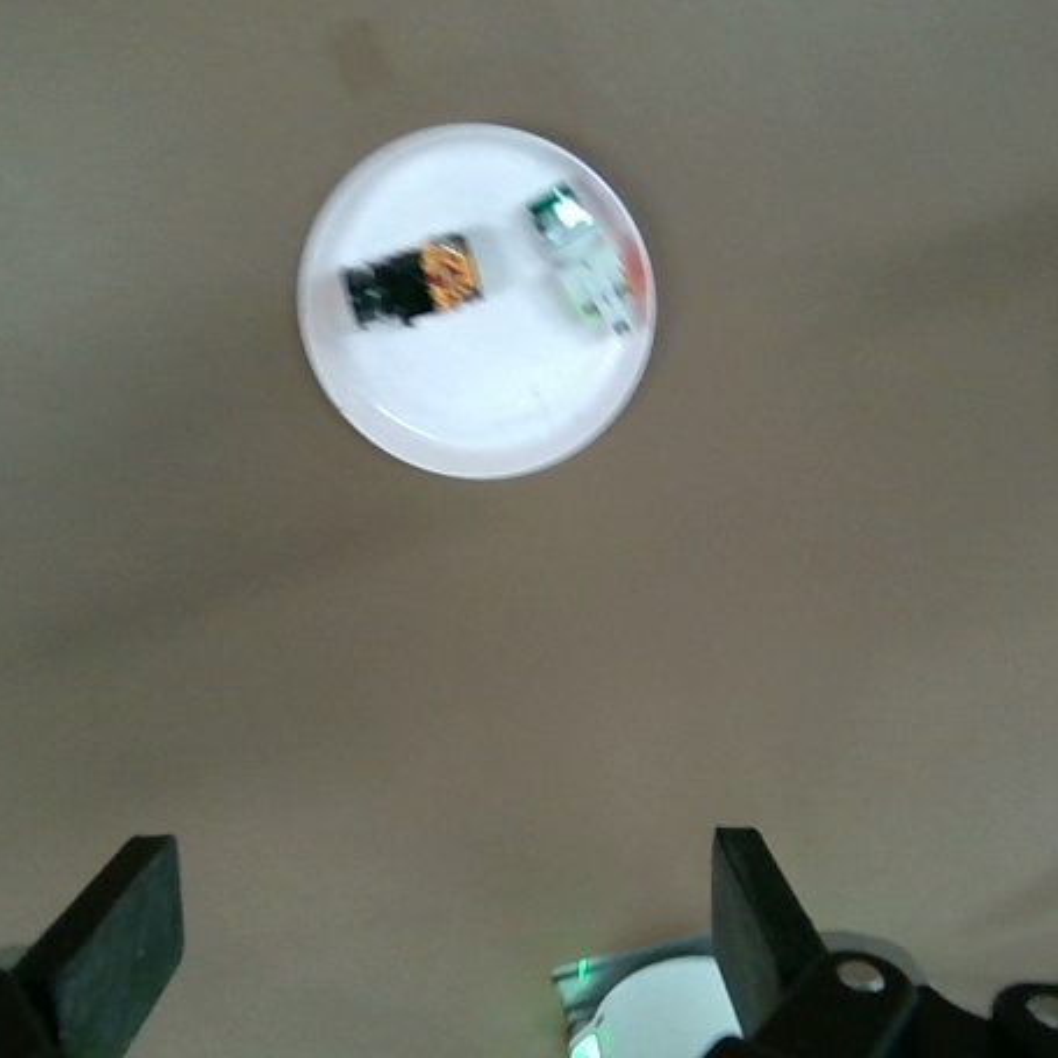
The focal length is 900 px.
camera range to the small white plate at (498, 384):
0.505 metres
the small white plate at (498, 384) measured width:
0.188 metres
